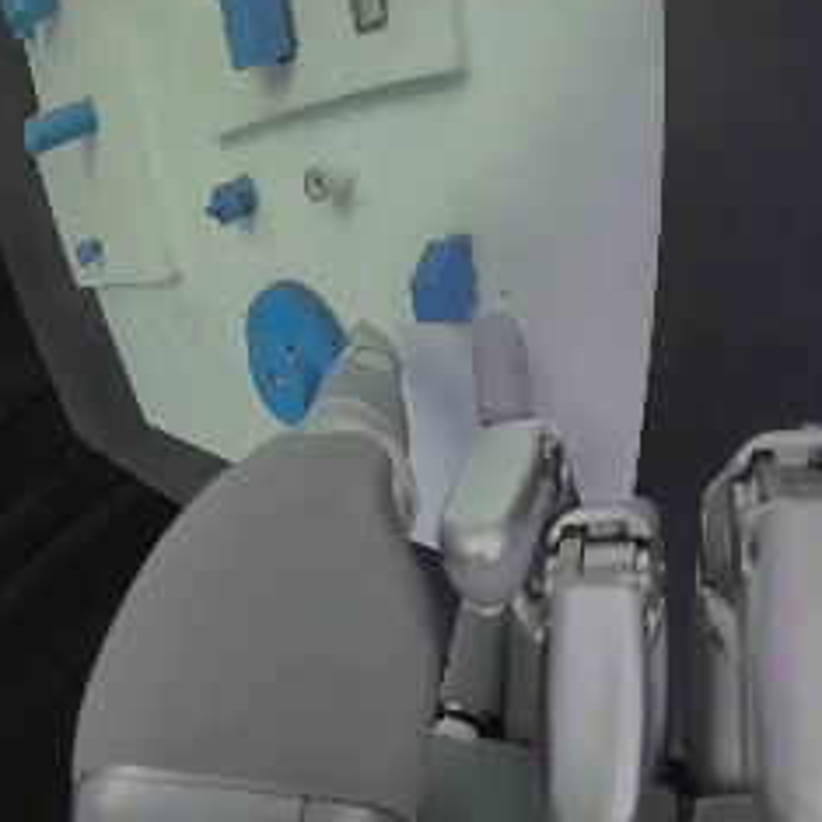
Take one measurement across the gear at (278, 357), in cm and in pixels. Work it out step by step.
True span ≈ 4.7 cm
Endpoints: (259, 392), (315, 295)
Apparent span = √((315 − 259)² + (392 − 295)²) = 112 px
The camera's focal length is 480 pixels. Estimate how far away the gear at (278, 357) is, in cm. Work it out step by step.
Distance from the camera = focal length × true span ÷ apparent span = 480 × 4.7 ÷ 112 = 20.1 cm
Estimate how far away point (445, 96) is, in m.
0.126
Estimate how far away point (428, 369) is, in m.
0.183
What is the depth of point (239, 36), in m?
0.118
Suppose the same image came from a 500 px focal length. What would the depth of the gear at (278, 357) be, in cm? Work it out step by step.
Distance from the camera = focal length × true span ÷ apparent span = 500 × 4.7 ÷ 112 = 21.0 cm
